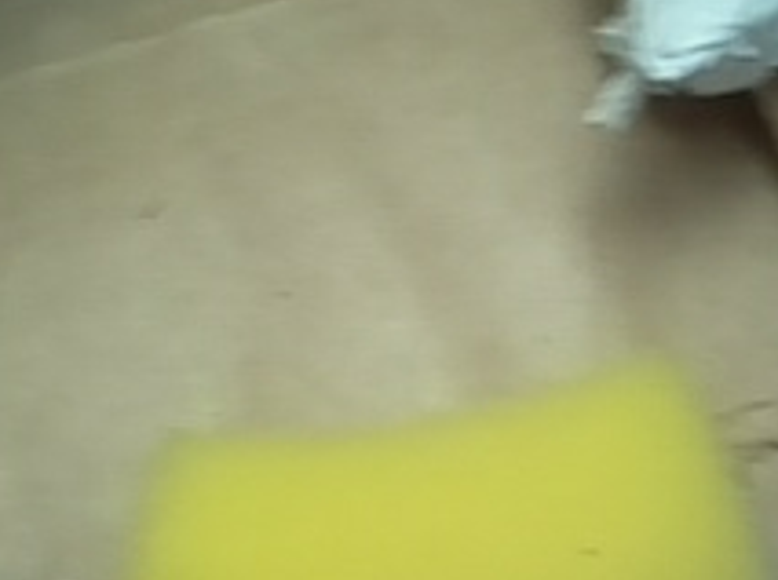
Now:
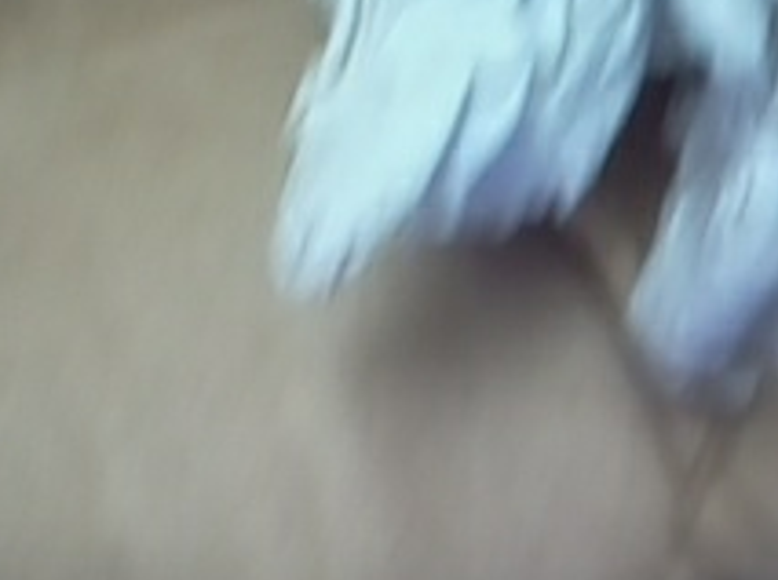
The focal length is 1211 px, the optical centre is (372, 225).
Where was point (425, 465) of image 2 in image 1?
[646, 299]
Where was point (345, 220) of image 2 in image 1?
[669, 53]
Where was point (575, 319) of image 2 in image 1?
[757, 192]
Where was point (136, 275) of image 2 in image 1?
[413, 147]
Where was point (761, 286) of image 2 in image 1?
out of view
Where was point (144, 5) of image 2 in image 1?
out of view
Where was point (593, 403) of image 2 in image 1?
[774, 256]
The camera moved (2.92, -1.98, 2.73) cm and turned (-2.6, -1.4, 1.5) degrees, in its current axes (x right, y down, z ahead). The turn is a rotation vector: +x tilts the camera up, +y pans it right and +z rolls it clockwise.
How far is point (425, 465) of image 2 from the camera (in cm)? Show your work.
In image 1: (646, 299)
Lens distortion: small
Without the rotation = (646, 299) rotated by (2.6, 1.4, -1.5) degrees = (678, 237)
Parallax in x = 678 − 425 = 253 px
Pixels from centre = 678 − 372 = 306 px
Depth = (focal length × move right − pixels from centre × move ahead) / parallax = (1211 × 2.92 − 306 × 2.73) / 253 = (3536.12 − 835.38) / 253 = 2700.74 / 253 = 10.7 cm
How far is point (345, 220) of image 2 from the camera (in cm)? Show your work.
In image 1: (669, 53)
Lens distortion: small
Without the rotation = (669, 53) rotated by (2.6, 1.4, -1.5) degrees = (698, -13)
Parallax in x = 698 − 345 = 353 px
Pixels from centre = 698 − 372 = 326 px
Depth = (focal length × move right − pixels from centre × move ahead) / parallax = (1211 × 2.92 − 326 × 2.73) / 353 = (3536.12 − 889.98) / 353 = 2646.14 / 353 = 7.5 cm
